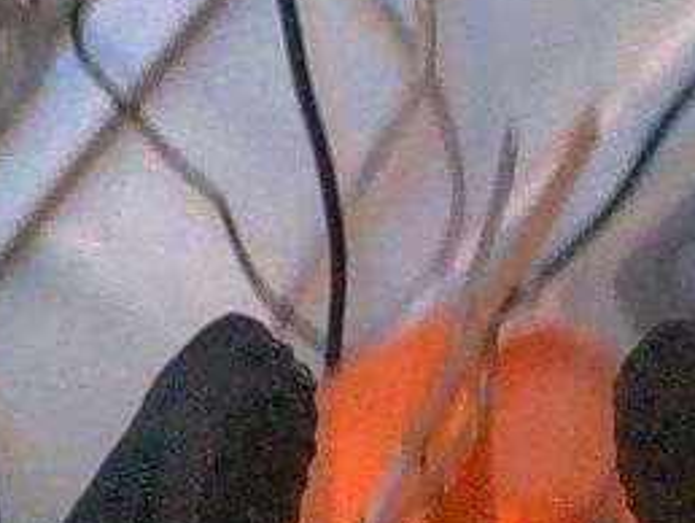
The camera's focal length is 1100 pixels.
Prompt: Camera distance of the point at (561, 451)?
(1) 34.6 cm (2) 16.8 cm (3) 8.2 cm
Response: (1) 34.6 cm

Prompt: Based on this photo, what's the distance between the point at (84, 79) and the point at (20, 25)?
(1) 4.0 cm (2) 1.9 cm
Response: (1) 4.0 cm

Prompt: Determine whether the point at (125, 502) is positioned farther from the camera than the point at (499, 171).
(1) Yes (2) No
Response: (2) No

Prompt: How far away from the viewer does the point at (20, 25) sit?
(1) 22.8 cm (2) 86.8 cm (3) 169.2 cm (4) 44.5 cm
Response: (4) 44.5 cm

